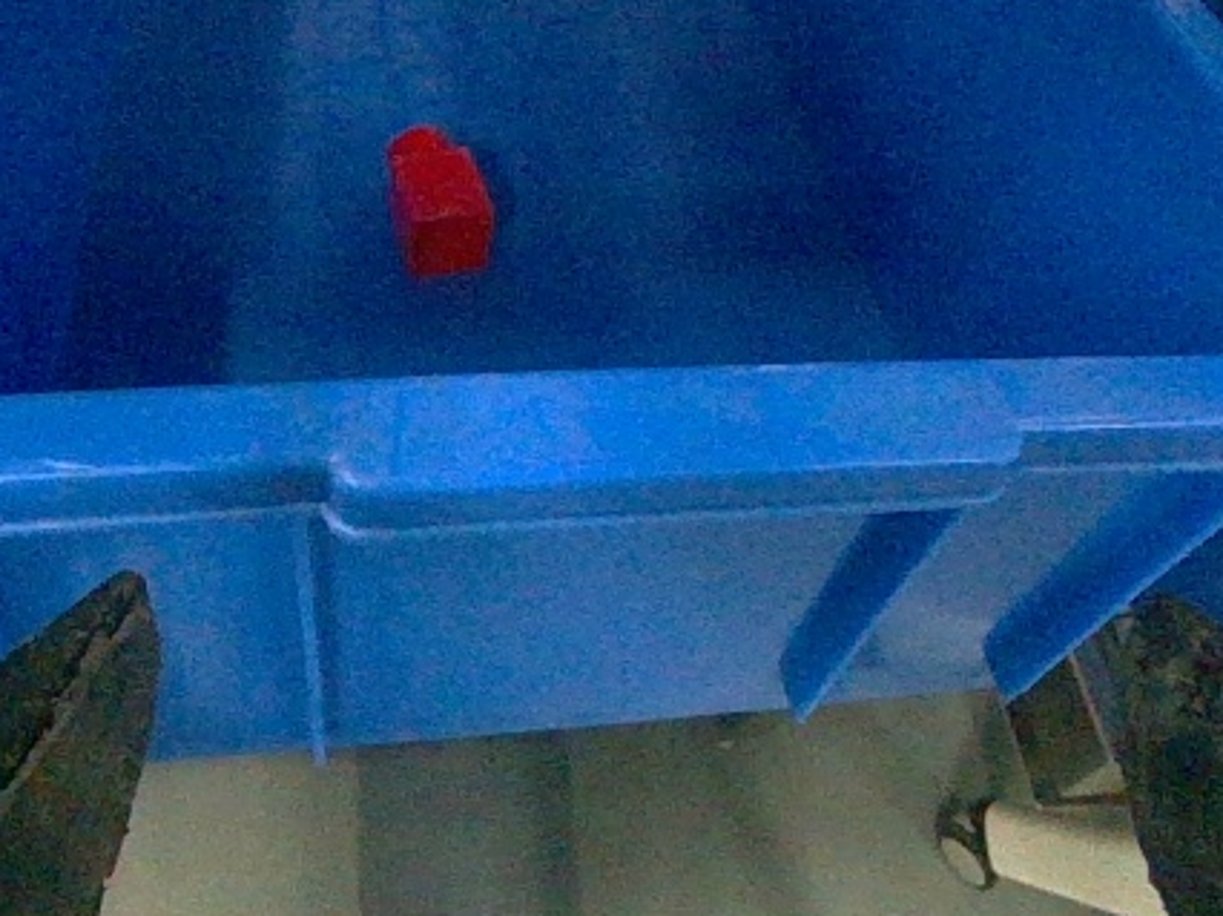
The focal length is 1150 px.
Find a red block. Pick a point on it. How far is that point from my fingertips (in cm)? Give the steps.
Where the fingertips would meet: at (628, 622), depth ≈ 10.1 cm
Red block: at (440, 196), depth ≈ 42.9 cm
Forward = object depth − fingertip depth = 42.9 − 10.1 = 32.8 cm
Right of the fingertips ≈ -4.1 cm
Down from the fingertips ≈ -8.5 cm
Distance = √(forward² + right² + down²) = √(32.8² + (-4.1)² + (-8.5)²) = 34.1 cm
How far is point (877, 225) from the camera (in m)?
0.465
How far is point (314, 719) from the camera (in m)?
0.274
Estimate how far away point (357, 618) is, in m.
0.244
